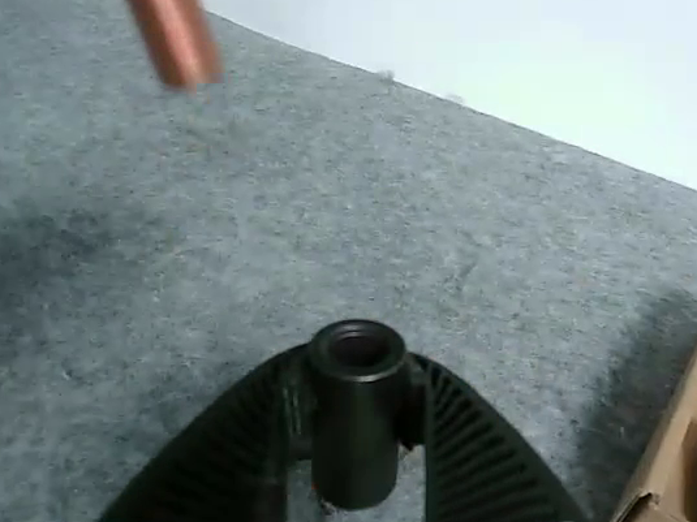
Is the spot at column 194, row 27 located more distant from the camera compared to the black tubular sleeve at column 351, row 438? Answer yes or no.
no
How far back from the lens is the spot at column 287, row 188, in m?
Around 0.35m.
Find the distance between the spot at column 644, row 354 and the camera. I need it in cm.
About 28cm from the camera.
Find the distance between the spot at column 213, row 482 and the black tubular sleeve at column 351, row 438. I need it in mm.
~31mm
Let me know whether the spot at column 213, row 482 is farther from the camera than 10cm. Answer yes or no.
no
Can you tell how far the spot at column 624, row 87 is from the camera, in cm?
That's 39cm.
